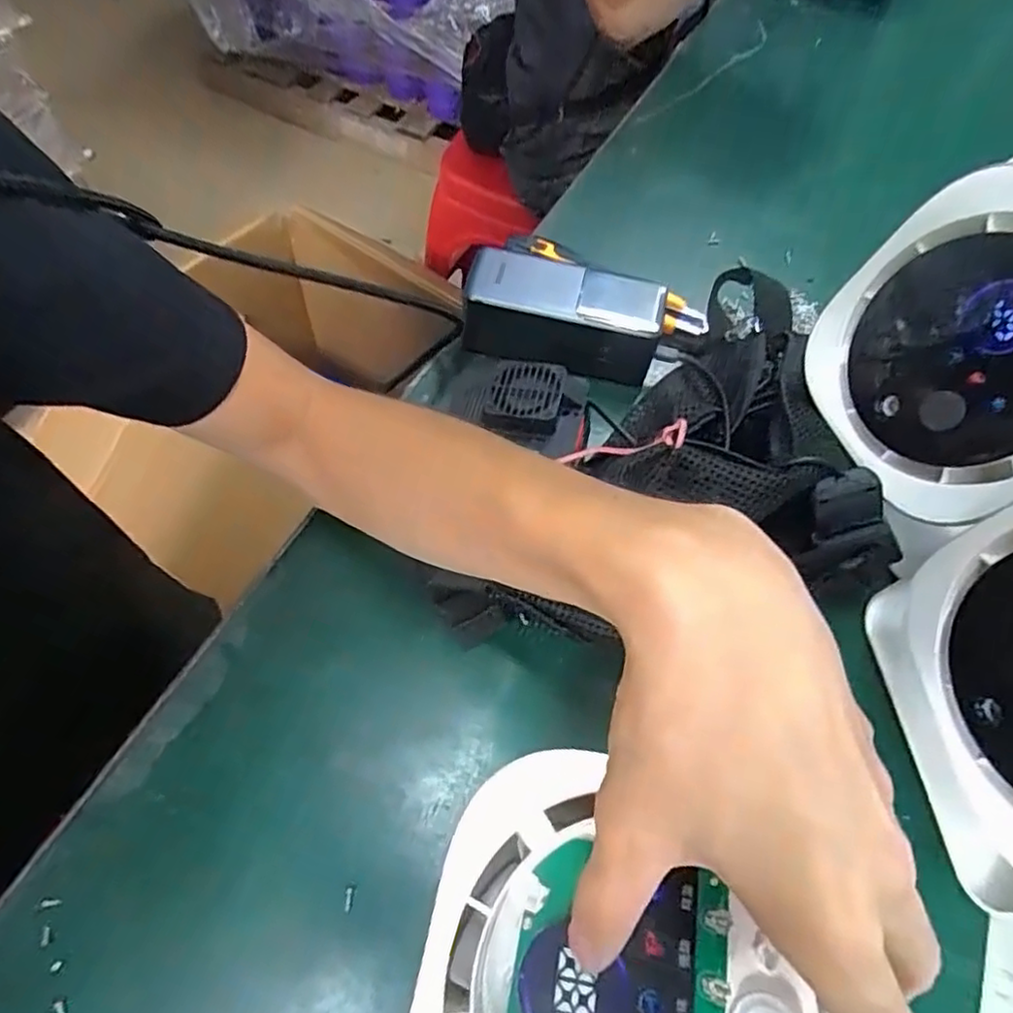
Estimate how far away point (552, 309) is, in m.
0.412
